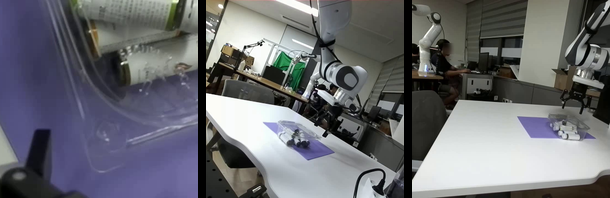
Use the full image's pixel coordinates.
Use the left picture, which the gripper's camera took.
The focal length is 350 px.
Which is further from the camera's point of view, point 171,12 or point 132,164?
point 132,164

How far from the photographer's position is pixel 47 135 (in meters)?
0.15

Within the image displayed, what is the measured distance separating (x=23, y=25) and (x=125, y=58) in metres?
0.07

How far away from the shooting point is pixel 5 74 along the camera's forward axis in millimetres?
227

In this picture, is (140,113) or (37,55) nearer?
(37,55)

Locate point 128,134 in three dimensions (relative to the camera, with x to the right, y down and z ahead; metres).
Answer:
(0.021, 0.025, 0.252)

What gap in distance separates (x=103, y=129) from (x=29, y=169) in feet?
0.43

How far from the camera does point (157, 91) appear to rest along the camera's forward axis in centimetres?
24.8

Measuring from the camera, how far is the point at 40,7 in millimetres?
223

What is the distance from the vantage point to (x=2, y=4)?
0.715 ft

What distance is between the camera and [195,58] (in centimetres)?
22.8

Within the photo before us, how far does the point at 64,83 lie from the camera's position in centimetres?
23.6

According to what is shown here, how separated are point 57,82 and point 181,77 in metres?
0.09

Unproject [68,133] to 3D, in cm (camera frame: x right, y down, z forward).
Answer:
(-2.1, 2.4, 24.3)

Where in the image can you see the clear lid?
(107, 130)

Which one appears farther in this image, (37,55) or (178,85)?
(178,85)

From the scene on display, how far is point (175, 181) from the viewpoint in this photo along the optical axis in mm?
268

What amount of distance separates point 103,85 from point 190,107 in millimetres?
66
